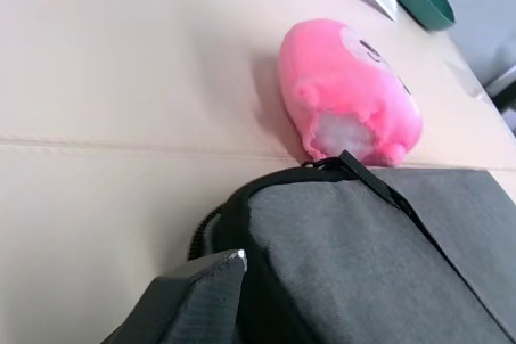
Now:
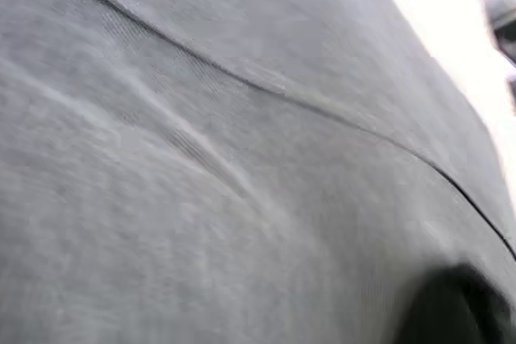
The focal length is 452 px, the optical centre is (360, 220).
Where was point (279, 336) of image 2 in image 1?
out of view
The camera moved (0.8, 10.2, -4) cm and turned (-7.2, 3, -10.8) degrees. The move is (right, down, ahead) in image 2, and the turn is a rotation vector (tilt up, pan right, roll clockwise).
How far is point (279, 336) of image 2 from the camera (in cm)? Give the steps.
In image 1: out of view, so can't triangulate
Depth by eye ≈ 11.2 cm
